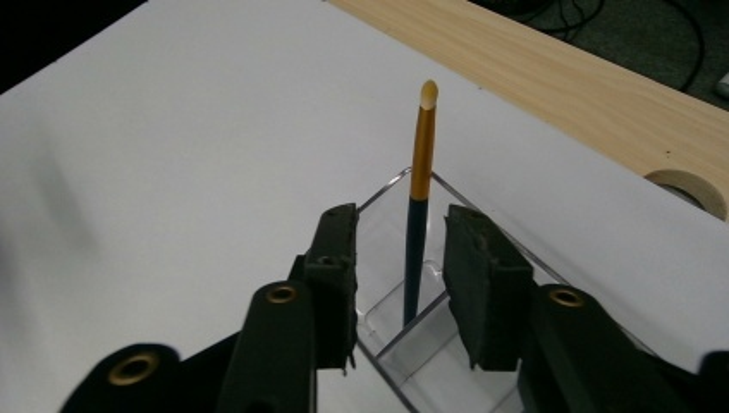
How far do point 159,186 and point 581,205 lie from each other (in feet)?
1.044

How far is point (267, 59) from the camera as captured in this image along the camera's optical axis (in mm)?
359

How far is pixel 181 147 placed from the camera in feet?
1.078

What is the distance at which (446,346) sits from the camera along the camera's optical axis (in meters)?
0.205

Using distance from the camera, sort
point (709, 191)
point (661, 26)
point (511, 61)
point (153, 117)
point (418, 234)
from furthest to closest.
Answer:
point (661, 26) > point (153, 117) > point (511, 61) > point (709, 191) > point (418, 234)

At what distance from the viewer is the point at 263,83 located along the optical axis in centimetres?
34.4

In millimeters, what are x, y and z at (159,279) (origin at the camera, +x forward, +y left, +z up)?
(268, 148, -53)

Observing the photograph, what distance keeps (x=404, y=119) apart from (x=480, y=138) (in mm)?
59

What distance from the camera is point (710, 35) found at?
1.166 meters

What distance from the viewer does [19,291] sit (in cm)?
29.1

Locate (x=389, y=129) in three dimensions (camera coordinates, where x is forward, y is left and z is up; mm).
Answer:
(287, -19, 59)

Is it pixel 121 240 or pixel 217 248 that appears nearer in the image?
pixel 217 248

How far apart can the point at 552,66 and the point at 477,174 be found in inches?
5.61

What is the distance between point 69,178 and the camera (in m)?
0.340

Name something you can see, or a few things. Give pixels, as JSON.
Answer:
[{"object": "clear holder", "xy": [447, 362]}]

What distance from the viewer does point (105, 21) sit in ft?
1.653

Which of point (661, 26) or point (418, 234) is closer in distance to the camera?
point (418, 234)

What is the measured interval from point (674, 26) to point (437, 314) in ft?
5.031
